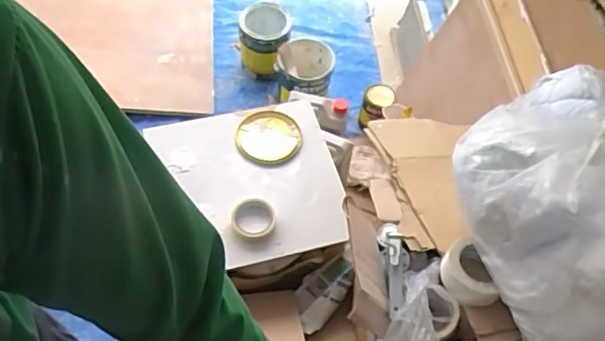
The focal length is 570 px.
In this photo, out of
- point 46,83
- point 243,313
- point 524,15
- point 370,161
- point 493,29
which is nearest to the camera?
point 46,83

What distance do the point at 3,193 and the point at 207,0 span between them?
6.696 ft

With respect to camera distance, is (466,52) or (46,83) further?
(466,52)

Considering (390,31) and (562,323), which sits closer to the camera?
(562,323)

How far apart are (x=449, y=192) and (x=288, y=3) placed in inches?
54.77

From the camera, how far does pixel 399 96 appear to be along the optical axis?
73.05 inches

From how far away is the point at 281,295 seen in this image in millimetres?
1327

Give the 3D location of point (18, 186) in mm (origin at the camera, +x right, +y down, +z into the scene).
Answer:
(-108, 6, 219)

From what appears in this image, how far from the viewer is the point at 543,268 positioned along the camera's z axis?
0.847m

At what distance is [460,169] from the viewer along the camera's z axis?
0.922 metres

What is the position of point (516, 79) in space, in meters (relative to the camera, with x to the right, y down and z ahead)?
(0.568, -0.241, 1.526)

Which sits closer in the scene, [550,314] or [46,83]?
[46,83]

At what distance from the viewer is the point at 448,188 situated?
1.183 m

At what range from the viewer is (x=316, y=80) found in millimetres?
1786

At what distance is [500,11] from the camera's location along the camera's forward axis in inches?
60.71

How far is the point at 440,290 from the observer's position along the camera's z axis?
98.7 cm

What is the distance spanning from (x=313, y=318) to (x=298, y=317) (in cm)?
3.1

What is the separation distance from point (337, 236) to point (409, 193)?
17.8 cm

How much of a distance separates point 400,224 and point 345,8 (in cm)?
132.1

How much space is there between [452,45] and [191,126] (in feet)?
2.725

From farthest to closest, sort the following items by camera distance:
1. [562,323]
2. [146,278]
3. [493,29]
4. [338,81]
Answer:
[338,81] > [493,29] > [562,323] > [146,278]

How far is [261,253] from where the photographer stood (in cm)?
122.9

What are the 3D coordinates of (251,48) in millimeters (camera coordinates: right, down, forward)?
(-170, -405, 1904)
